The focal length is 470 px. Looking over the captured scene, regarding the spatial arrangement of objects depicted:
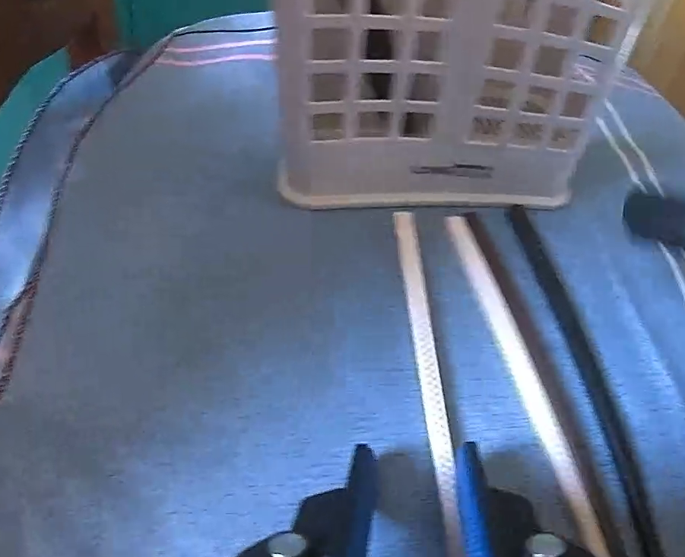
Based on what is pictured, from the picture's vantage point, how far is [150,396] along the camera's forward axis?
13.4 centimetres

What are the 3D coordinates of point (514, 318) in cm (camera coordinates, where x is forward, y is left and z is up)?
(15.5, -6.0, -1.3)

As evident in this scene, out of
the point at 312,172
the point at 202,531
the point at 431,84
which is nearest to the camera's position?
the point at 202,531

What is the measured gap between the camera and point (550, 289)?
0.17 meters

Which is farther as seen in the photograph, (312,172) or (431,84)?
(312,172)

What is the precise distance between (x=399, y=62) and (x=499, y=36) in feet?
0.12

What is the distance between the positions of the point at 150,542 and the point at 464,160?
0.572 feet

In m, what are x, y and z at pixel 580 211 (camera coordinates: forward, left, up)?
(0.197, -0.110, 0.034)

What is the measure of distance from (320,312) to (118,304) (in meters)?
0.07

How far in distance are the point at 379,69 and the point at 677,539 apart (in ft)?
0.60

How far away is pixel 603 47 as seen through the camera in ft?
0.45

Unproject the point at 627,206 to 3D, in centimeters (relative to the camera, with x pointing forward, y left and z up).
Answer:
(13.4, -9.3, 2.7)

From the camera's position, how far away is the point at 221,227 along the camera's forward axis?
0.18 metres

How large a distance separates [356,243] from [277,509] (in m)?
0.10

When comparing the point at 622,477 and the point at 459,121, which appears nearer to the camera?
the point at 622,477

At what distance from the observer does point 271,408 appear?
5.30 inches

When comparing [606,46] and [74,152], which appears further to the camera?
[74,152]

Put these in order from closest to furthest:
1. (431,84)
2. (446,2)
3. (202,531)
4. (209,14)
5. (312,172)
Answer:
(202,531), (446,2), (431,84), (312,172), (209,14)

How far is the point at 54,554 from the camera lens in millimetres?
96

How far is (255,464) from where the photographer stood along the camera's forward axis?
4.84 inches

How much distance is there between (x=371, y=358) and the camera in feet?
0.48

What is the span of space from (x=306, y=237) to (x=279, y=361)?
5.5cm

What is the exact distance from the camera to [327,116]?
0.17 m
